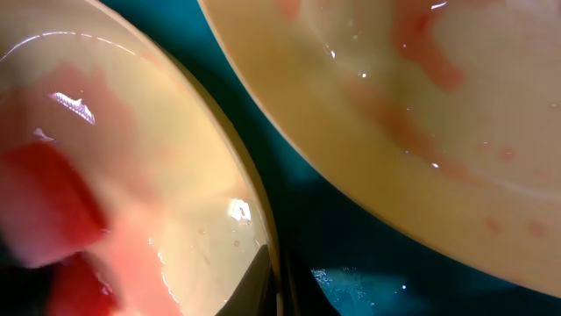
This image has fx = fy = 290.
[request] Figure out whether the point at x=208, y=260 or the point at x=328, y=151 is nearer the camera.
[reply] Going with the point at x=328, y=151.
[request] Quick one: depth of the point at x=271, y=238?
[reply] About 8.8 cm.
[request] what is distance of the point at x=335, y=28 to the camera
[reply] Roughly 7.0 cm.
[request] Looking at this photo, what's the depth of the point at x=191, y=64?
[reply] About 9.2 cm.
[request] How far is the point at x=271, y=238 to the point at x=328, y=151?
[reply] Looks like 3.3 cm.
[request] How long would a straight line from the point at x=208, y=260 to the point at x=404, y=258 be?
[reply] The distance is about 6.9 cm.
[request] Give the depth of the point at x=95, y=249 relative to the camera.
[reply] About 13.1 cm.
